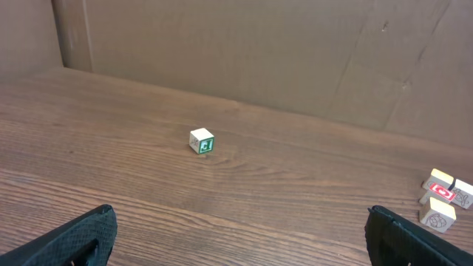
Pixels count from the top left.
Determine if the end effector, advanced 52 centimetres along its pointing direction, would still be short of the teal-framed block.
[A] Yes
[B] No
[B] No
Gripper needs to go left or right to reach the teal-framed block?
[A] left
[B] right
[A] left
